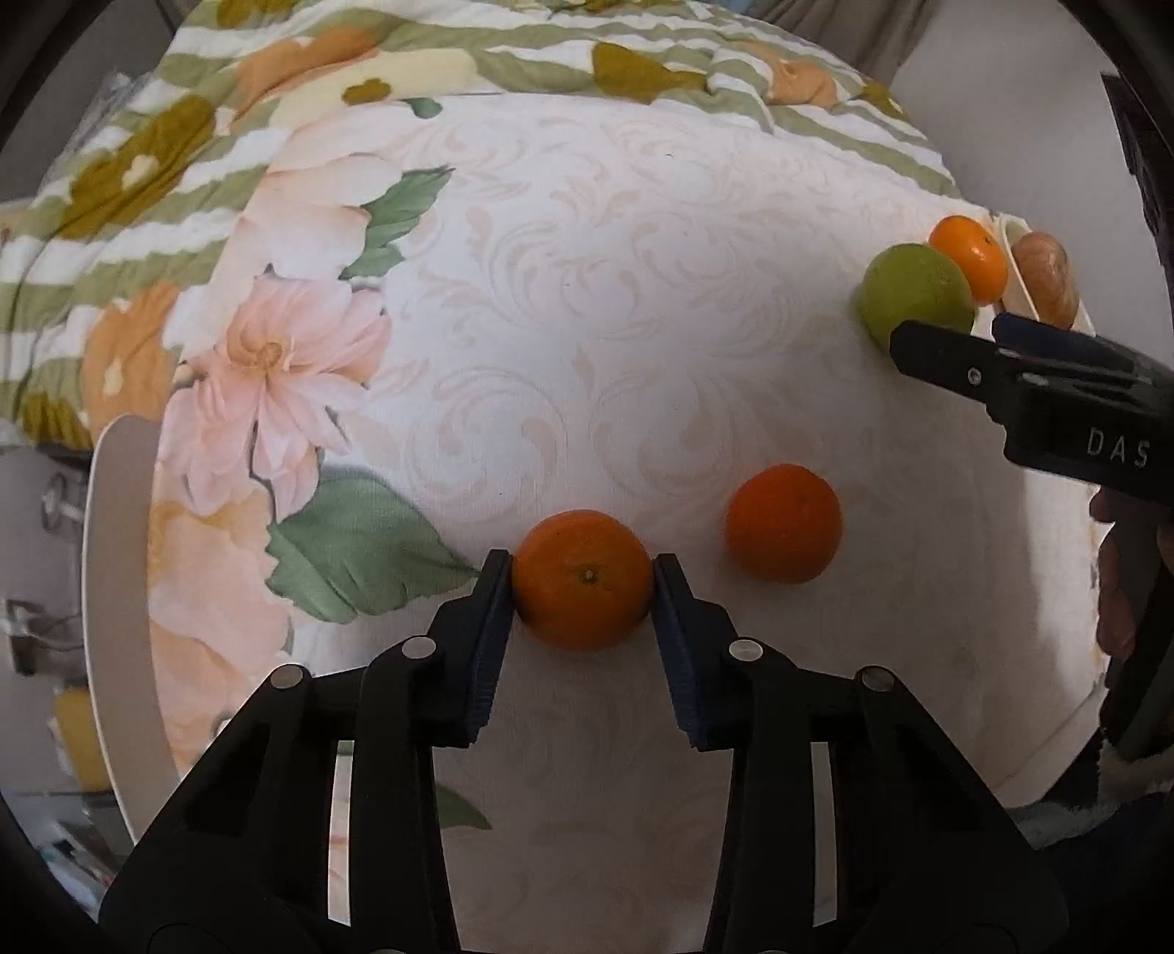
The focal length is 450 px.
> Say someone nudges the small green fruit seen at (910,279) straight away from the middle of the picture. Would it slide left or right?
right
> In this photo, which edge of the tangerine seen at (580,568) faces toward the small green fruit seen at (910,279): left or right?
right
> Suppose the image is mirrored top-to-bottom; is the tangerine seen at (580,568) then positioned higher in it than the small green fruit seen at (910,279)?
yes
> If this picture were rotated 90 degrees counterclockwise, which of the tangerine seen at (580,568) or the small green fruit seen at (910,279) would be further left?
the small green fruit
